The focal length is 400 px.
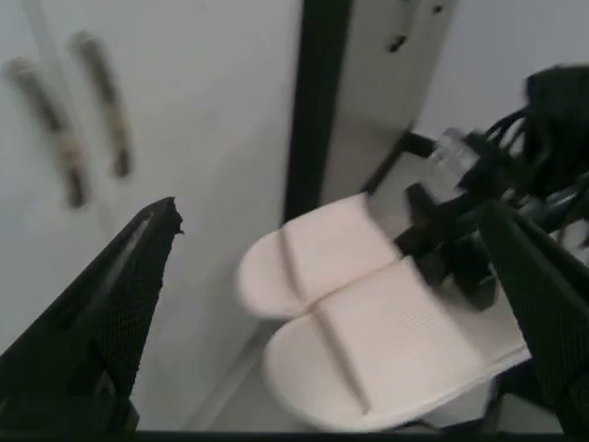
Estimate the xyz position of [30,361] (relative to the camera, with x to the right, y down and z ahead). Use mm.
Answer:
(-48, 25, 71)

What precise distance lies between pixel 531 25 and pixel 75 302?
4.084 ft

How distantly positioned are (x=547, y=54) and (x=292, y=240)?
1.042m

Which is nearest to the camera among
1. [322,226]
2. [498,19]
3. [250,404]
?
[322,226]

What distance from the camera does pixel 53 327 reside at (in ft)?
0.256

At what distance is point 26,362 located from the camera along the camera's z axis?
0.230 ft

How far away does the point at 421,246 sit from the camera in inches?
13.02

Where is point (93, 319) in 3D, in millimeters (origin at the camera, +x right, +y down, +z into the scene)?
(-41, 20, 80)

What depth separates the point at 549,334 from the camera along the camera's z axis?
3.59 inches

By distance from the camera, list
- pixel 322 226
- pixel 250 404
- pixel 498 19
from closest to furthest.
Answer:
pixel 322 226 < pixel 250 404 < pixel 498 19

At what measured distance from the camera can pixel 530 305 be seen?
0.322ft

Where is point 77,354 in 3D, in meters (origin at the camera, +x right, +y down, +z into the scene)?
(-0.040, 0.025, 0.073)

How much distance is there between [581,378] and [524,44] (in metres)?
1.210

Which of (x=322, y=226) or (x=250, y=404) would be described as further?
(x=250, y=404)

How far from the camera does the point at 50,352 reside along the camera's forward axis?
0.238 ft

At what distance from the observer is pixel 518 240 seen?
103 mm

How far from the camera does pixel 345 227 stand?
362 millimetres

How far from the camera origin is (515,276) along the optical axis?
105mm

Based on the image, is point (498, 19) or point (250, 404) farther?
point (498, 19)

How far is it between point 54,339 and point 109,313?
1.2cm

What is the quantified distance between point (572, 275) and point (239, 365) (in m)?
0.662

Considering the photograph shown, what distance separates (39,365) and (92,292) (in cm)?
1.9
